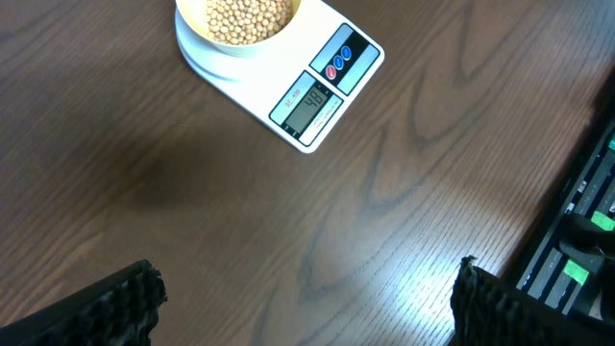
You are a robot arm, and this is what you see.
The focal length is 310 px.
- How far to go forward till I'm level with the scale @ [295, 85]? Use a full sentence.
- Moving straight along its axis, the tool tip reaches the level of the scale @ [295, 85] after 11.0 in.
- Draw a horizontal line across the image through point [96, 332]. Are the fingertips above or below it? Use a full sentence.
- In the image, the fingertips are above point [96, 332].
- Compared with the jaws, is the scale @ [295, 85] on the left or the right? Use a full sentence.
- Aligning the TCP with the scale @ [295, 85] requires a shift to the left.
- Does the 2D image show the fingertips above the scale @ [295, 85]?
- No.
